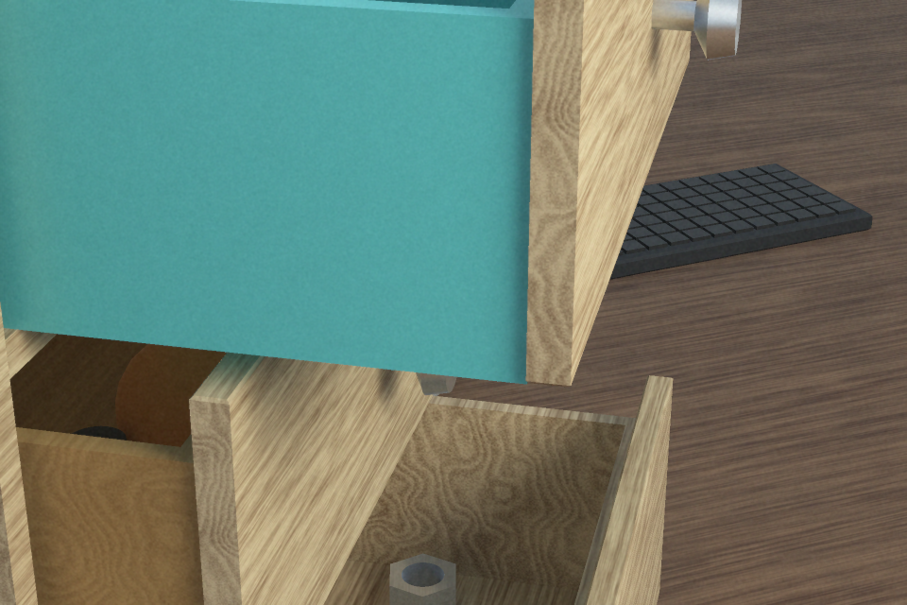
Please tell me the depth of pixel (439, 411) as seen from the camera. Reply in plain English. About 79.7 cm from the camera.
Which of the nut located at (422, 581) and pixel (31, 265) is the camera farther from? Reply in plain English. That's the nut located at (422, 581).
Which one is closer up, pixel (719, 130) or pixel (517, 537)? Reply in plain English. Pixel (517, 537) is closer to the camera.
